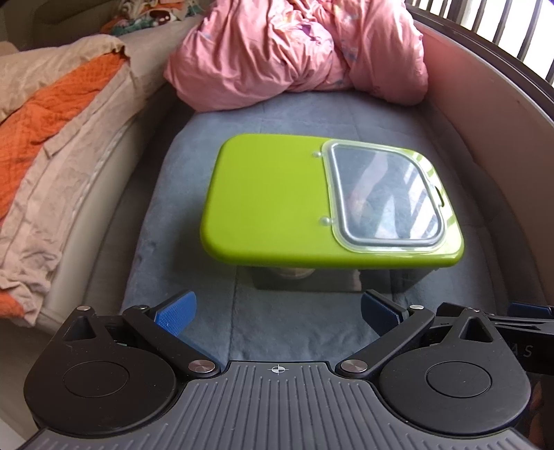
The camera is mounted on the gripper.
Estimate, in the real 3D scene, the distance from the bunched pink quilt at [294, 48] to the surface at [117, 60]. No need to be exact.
61 centimeters
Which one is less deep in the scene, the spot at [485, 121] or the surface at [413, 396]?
the surface at [413, 396]
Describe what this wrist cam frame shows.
A black gripper with blue-tipped fingers faces a lime-green object with a clear window panel above a grey-blue padded surface, with bunched pink fabric behind it and orange and beige bedding at the left.
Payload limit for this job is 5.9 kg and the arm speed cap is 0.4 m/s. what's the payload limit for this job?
5.9 kg
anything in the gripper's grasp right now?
No, the gripper isn't holding or touching anything.
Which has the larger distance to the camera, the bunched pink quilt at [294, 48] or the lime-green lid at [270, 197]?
the bunched pink quilt
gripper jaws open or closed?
Open, jaws spread apart.
